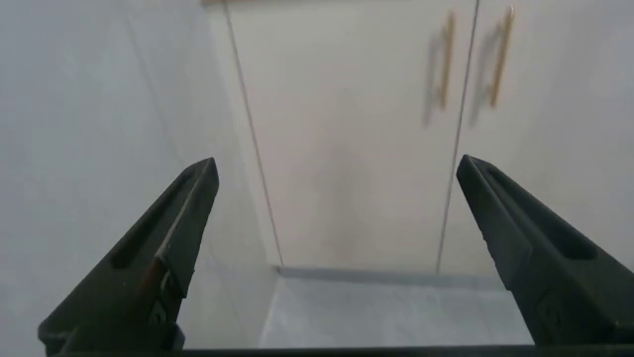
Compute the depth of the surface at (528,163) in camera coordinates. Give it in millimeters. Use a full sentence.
Measured from the camera, the surface at (528,163) is 622 mm away.
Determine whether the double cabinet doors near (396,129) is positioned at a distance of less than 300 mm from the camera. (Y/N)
N
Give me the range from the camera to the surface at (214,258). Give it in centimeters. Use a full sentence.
From the lens, the surface at (214,258) is about 56.9 cm away.
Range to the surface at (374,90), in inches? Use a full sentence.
The surface at (374,90) appears at a camera distance of 22.7 in.
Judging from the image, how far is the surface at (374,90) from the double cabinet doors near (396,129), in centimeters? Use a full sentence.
A string stretched from the surface at (374,90) to the double cabinet doors near (396,129) would measure 8.7 cm.
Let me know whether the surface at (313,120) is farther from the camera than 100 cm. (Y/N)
N
